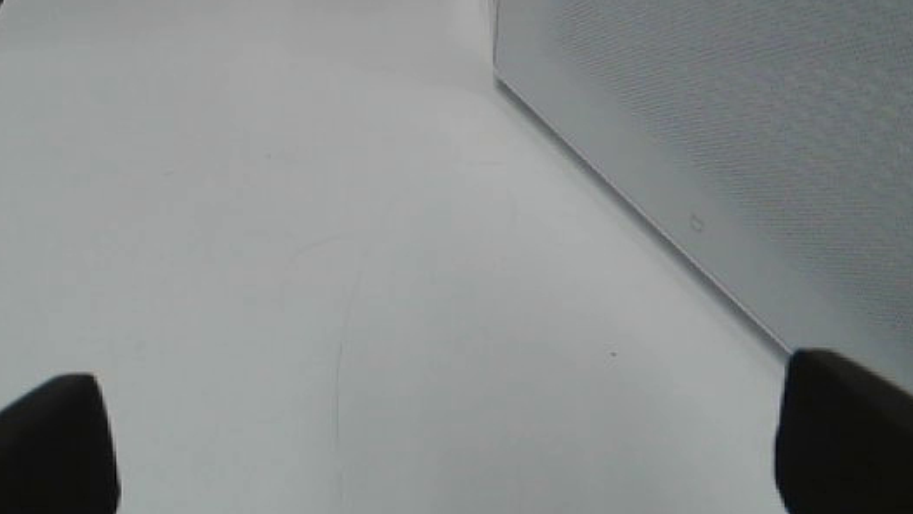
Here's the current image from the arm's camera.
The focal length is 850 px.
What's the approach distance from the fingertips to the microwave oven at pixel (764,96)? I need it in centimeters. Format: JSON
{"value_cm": 24.4}

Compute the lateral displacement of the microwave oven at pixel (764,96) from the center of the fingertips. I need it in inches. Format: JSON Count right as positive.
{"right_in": 5.2}

